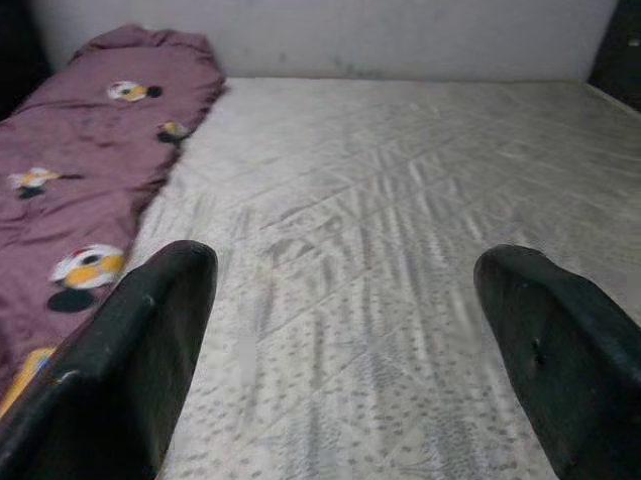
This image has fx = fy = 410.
Operator: Which one's nearer, the spot at (386,363) or the spot at (81,56)?
[A] the spot at (386,363)
[B] the spot at (81,56)
Robot: [A] the spot at (386,363)
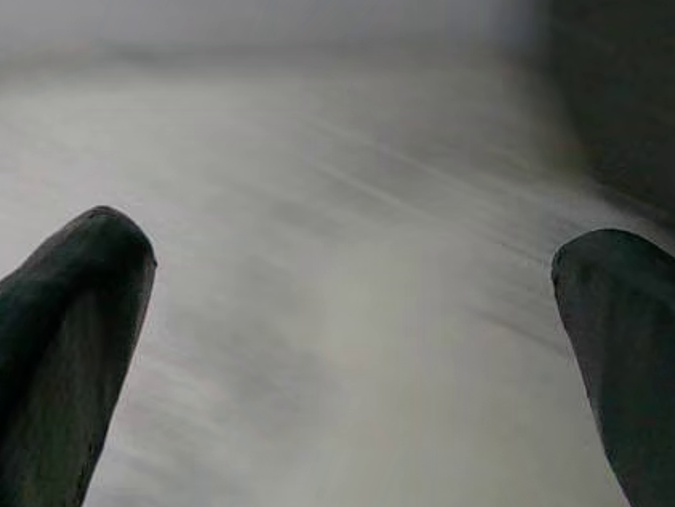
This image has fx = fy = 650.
Operator: Which one's nearer, the spot at (618,389) or the spot at (313,358)?
[A] the spot at (313,358)
[B] the spot at (618,389)
Robot: [B] the spot at (618,389)
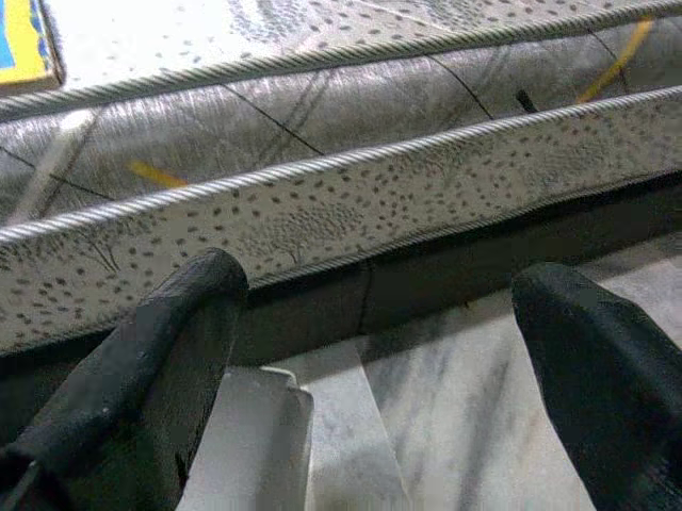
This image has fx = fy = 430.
Operator: Which one's nearer, the spot at (156,135) or the spot at (410,408)?
[A] the spot at (410,408)
[B] the spot at (156,135)
Robot: [B] the spot at (156,135)
